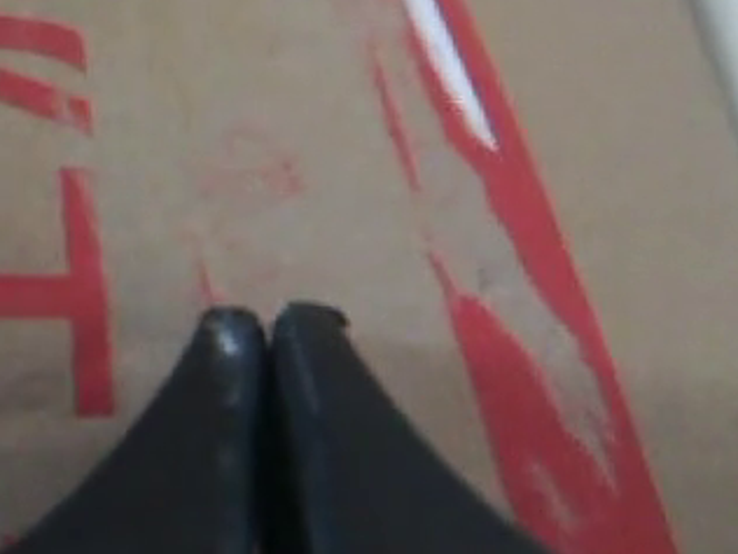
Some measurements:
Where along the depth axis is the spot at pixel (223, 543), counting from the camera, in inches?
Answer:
I'd estimate 3.0 inches.
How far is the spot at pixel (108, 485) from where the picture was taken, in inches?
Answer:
Its depth is about 3.2 inches.
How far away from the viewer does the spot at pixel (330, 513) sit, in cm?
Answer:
The camera is 8.0 centimetres from the spot at pixel (330, 513).
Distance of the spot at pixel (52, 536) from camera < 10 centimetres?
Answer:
yes
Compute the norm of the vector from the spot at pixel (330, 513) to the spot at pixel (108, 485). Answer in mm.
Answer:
I get 16 millimetres.
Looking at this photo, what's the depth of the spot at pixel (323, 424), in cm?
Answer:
9.3 centimetres, roughly.
